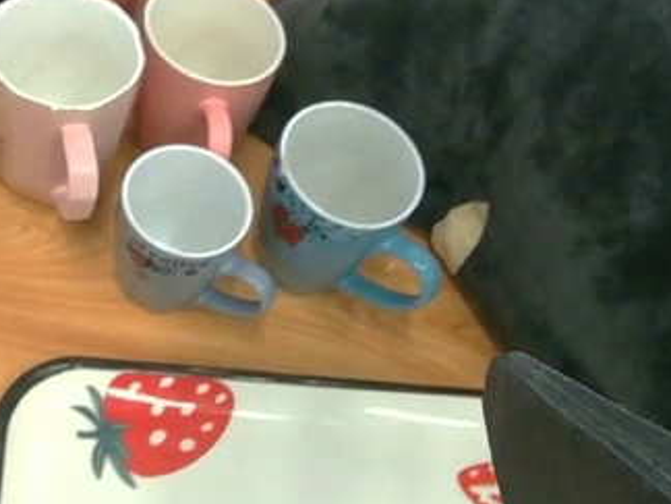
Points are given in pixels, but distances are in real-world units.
What distance separates the spot at pixel <160, 73> from the spot at pixel <518, 121>? Roughly is fine. about 199mm
How far from the spot at pixel <599, 444> is the spot at pixel <282, 330>? Roughly is fine. about 436mm
Distance from camera: which is greater, the spot at pixel <90, 343> or the spot at pixel <599, 444>? the spot at pixel <90, 343>
Looking at this photo, what's the depth of the spot at pixel <160, 73>? Roughly is fine. about 487mm
